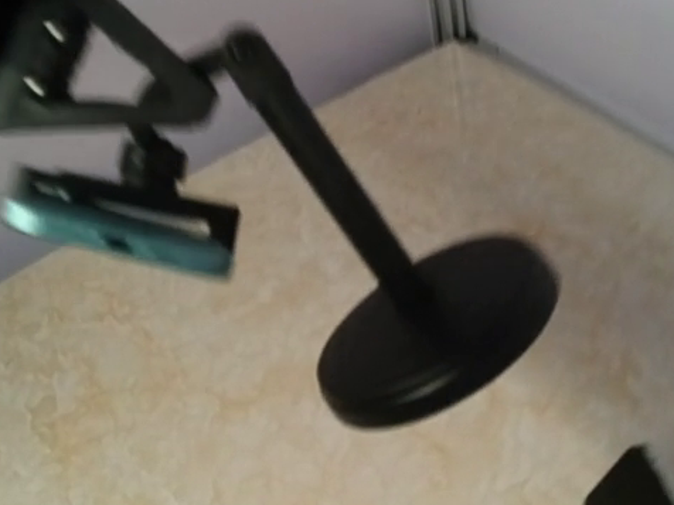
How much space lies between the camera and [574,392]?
0.47 metres

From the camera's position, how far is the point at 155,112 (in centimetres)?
25.9

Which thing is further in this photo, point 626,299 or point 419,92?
point 419,92

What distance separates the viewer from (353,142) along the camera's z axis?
0.72 m

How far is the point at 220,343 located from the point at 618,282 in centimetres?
31.5

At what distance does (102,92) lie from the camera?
68.6 cm

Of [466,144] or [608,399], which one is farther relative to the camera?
[466,144]

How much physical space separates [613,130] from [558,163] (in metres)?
0.07

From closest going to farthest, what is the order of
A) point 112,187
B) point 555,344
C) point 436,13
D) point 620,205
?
1. point 112,187
2. point 555,344
3. point 620,205
4. point 436,13

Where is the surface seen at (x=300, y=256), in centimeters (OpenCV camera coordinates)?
(-3.1, 0.4, 62.1)

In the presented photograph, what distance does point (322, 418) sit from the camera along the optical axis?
501mm

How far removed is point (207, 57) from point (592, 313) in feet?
1.20

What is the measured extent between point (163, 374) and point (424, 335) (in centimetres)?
33.4

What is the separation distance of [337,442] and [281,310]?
134 millimetres

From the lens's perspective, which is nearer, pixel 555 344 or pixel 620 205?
pixel 555 344

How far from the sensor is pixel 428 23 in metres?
0.86

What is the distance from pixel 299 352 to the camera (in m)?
0.55

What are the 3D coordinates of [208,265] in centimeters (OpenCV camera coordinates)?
(-3.7, 0.4, 20.7)

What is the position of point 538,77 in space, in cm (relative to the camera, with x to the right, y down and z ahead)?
(22.2, -19.4, 76.9)

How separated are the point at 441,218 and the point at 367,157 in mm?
119

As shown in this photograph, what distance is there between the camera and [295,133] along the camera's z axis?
27.2cm

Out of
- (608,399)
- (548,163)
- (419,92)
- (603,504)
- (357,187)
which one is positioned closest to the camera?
(357,187)

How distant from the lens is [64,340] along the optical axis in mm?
606
